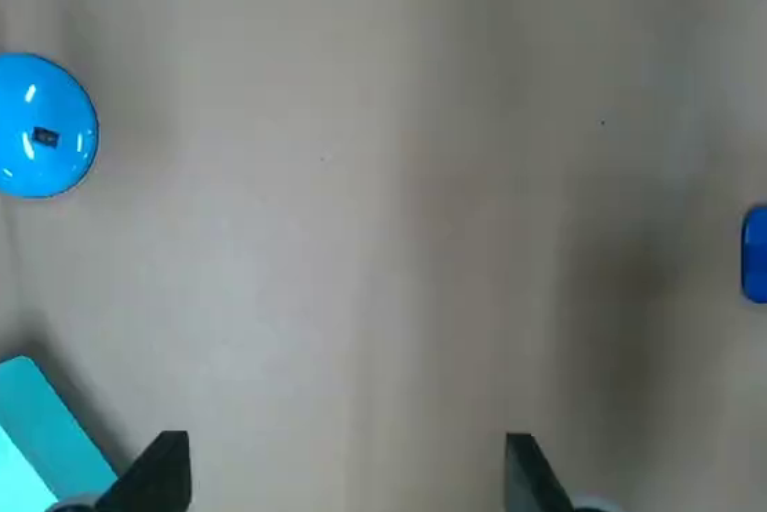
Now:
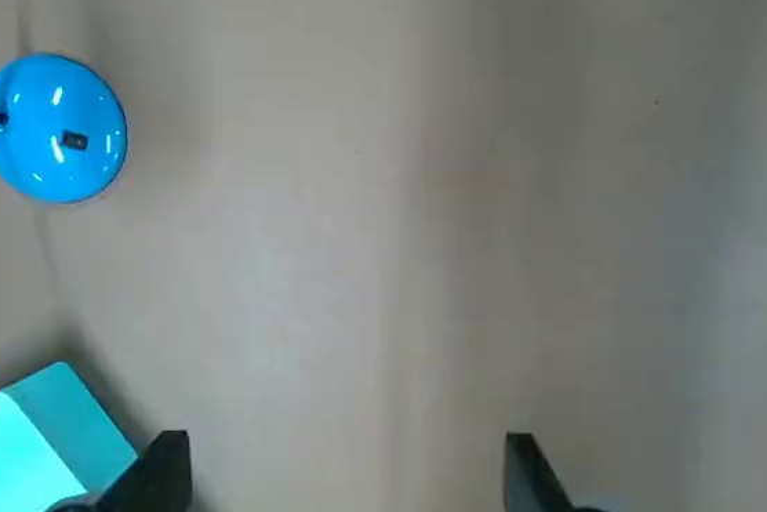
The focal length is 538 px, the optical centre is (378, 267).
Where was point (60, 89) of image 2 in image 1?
[32, 86]
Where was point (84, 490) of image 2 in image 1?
[47, 487]
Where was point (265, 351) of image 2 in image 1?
[229, 348]
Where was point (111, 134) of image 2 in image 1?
[82, 133]
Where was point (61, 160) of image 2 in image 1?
[31, 156]
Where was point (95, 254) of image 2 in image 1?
[63, 250]
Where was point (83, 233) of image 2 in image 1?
[51, 229]
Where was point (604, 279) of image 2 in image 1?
[556, 283]
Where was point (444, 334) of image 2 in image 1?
[404, 334]
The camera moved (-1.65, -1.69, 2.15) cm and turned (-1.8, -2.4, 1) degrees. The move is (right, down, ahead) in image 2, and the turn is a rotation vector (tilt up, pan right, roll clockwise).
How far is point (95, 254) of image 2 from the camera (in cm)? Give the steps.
Match in image 1: (63, 250)
Lens distortion: small
With the camera's turn undone = (63, 250) rotated by (1.8, 2.4, -1) degrees = (92, 239)
Parallax in y = 239 - 254 = -15 px
Pixels from centre = 239 - 267 = -28 px
Depth = (focal length * move down - pixels from centre * move ahead) / parallax = (538 * (-1.69) - (-28) * 2.15) / (-15) = (-909.22 - (-60.2)) / (-15) = -849.02 / (-15) = 56.6 cm
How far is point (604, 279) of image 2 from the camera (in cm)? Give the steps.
Match in image 1: (556, 283)
Lens distortion: small
With the camera's turn undone = (556, 283) rotated by (1.8, 2.4, -1) degrees = (581, 263)
Parallax in x = 581 - 604 = -23 px
Pixels from centre = 581 - 378 = 203 px
Depth = (focal length * move right - pixels from centre * move ahead) / parallax = (538 * (-1.65) - 203 * 2.15) / (-23) = (-887.7 - 436.45) / (-23) = -1324.15 / (-23) = 57.6 cm
